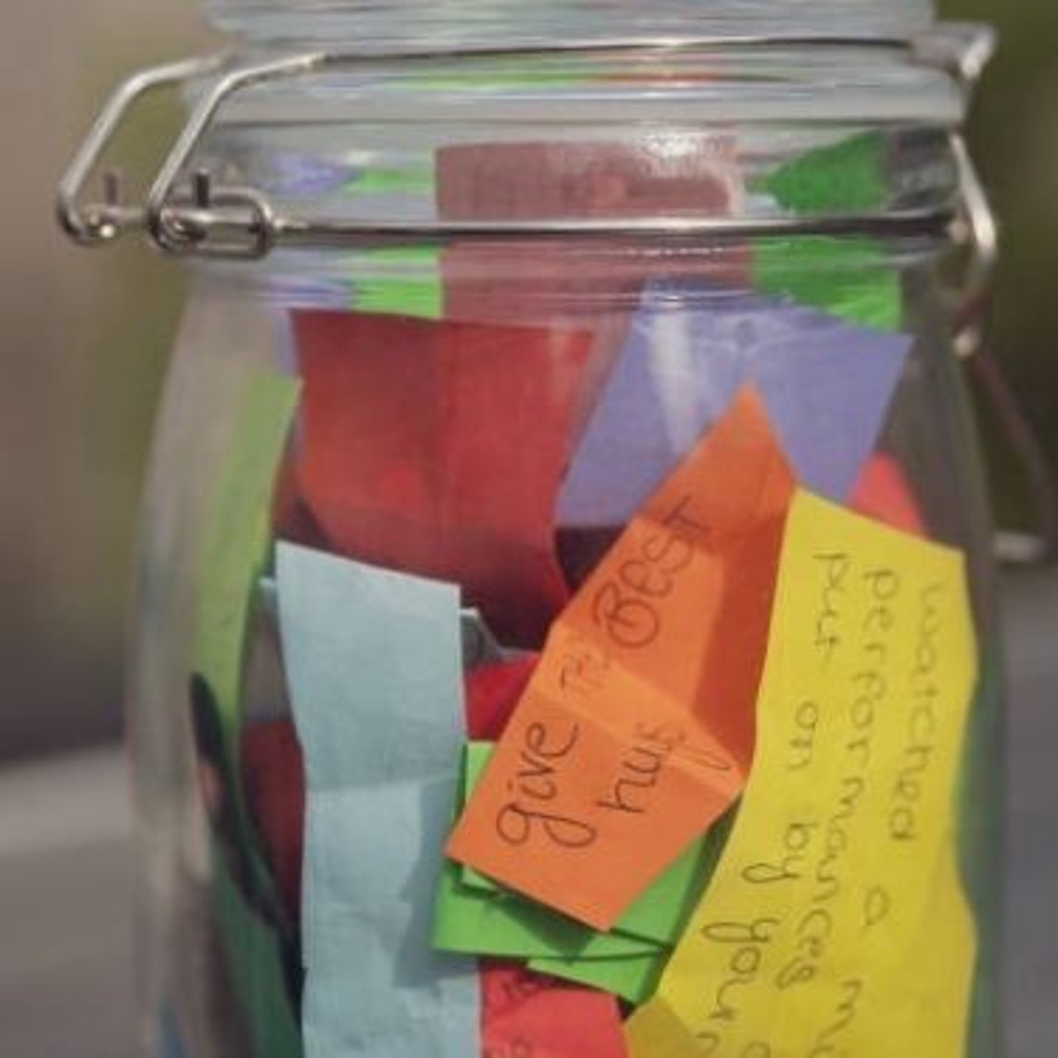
[request] how far away is the spot at pixel (537, 215) from the camera in this shot
A. 569 mm B. 3834 mm C. 2030 mm D. 1075 mm
[reply] A
[request] How distant is the folded paper slip @ (641, 689) from the purple paper slip @ (706, 379)?
A. 41 mm B. 74 mm
[reply] A
[request] I'm wondering how far the metal clasp @ (260, 227) is from the green paper slip @ (238, 588).
A. 22 mm B. 93 mm C. 45 mm
[reply] C
[request] Tell me the distance from the viewpoint to the folded paper slip @ (641, 689).
A. 1207 mm B. 560 mm
[reply] B
[request] Give the depth of the purple paper slip @ (706, 379) relative to the camera.
A. 92 mm B. 169 mm C. 311 mm D. 572 mm
[reply] D
[request] At what distance from the camera does the metal clasp appear?
A. 575 mm B. 406 mm C. 202 mm D. 286 mm
[reply] A
